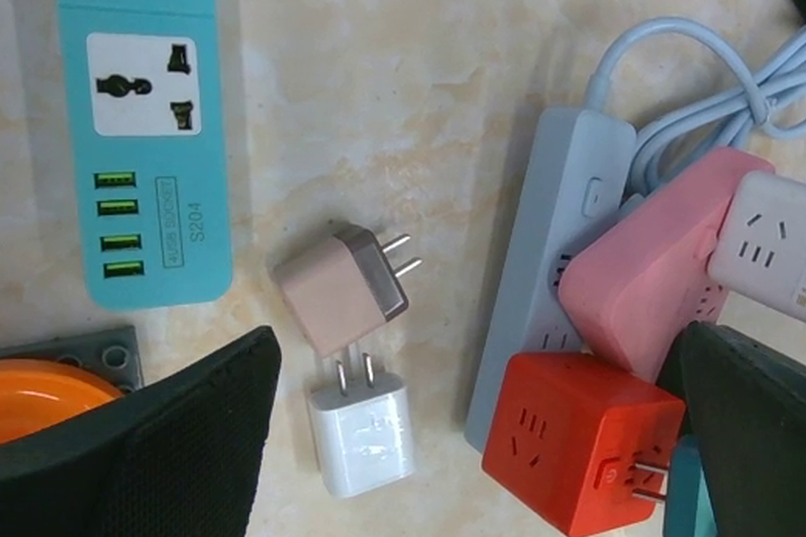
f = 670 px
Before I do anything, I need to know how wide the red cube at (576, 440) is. 66 mm
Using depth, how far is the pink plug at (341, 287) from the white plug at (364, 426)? 63 mm
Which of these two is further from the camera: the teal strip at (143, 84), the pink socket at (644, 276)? the pink socket
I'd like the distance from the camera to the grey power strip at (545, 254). 304 mm
